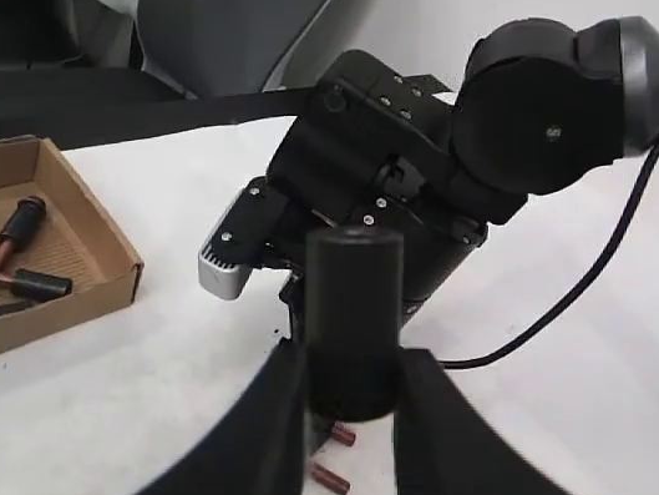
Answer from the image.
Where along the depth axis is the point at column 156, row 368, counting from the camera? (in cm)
40.8 centimeters
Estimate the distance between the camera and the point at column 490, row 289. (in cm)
56.5 centimeters
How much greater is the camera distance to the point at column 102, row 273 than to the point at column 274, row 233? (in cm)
13.9 centimeters
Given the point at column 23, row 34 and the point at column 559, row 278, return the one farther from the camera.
The point at column 23, row 34
